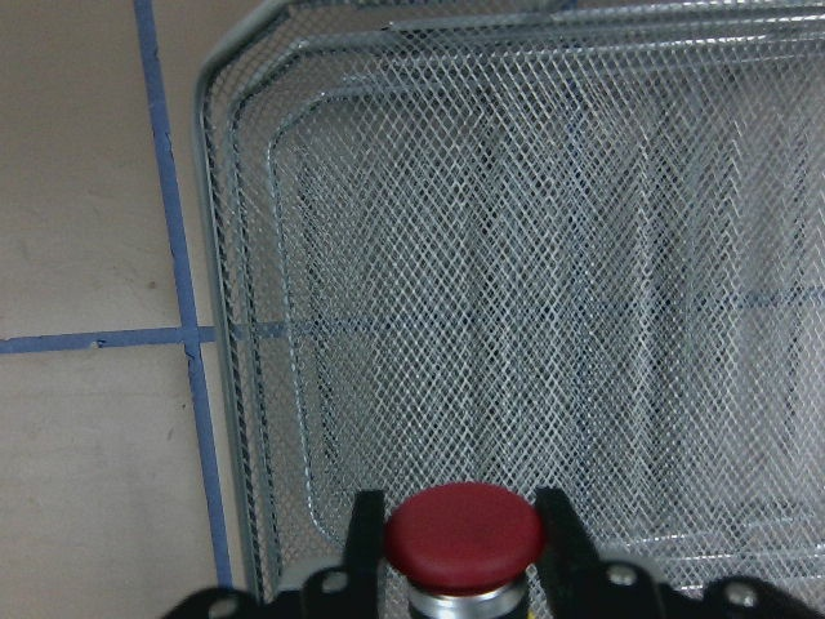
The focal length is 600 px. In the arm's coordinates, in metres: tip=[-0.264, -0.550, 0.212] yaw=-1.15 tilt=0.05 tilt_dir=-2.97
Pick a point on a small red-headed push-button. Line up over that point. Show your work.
Small red-headed push-button: pixel (463, 537)
Where the gripper would land: (460, 529)
Gap right in the image ~ -0.001 m
Gap up in the image ~ 0.012 m
Image right, in the arm's axes = (cos(yaw), sin(yaw)) = (cos(-1.15), sin(-1.15)) = (0.408, -0.913)
Image up, in the arm's axes = (-sin(yaw), cos(yaw)) = (0.913, 0.408)
Move = gap right * image right + gap up * image up = -0.001 * (0.408, -0.913) + 0.012 * (0.913, 0.408) = (0.011, 0.006) m
Target = tip + move = (-0.264, -0.550) + (0.011, 0.006) = (-0.253, -0.544) m
Distance to move = sqrt(0.011**2 + 0.006**2) = 0.013 m
Lined up before moving (within 0.02 m)? 0.013 < 0.02, so yes
